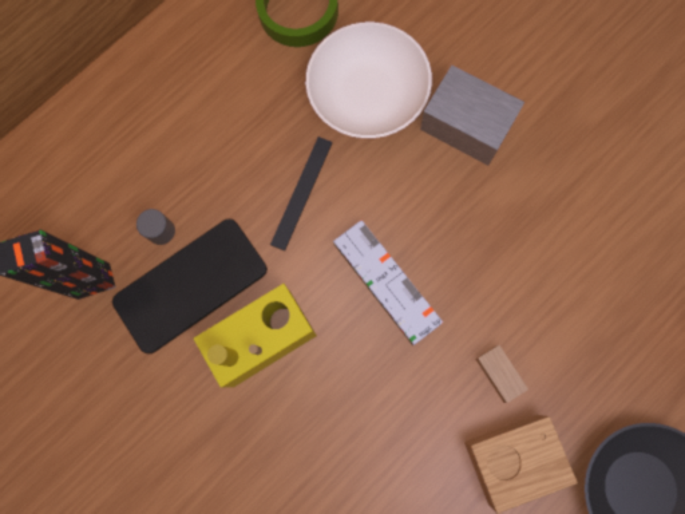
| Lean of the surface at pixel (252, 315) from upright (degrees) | 90° |
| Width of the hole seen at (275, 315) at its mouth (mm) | 28 mm |
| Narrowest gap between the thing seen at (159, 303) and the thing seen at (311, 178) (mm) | 16 mm |
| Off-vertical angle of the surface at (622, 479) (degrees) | 90° |
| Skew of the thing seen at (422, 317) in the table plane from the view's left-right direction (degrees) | 53° |
